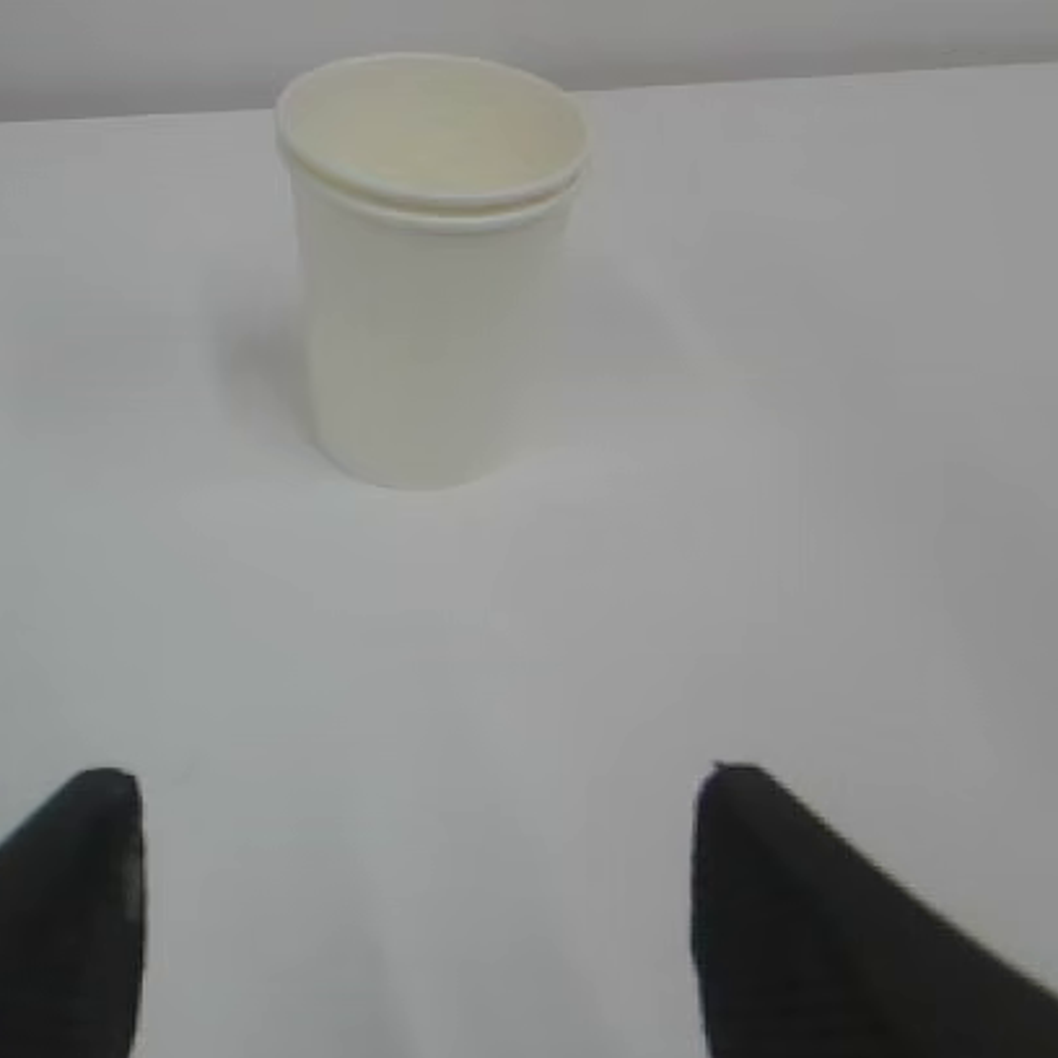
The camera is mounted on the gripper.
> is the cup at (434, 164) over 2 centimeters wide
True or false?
true
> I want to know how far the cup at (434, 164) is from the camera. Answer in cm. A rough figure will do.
about 32 centimeters
